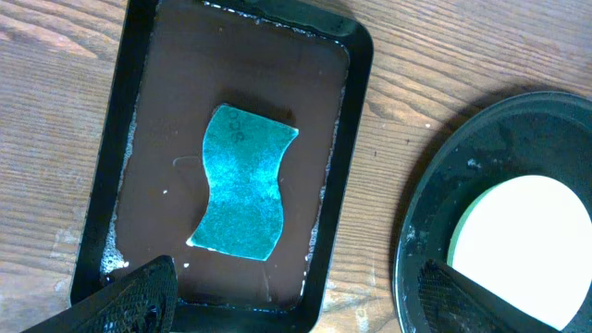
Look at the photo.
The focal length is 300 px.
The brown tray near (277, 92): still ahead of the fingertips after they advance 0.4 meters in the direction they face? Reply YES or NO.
NO
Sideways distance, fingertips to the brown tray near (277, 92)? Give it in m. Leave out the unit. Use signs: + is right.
-0.019
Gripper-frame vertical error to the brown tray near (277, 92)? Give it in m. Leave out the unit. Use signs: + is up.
0.013
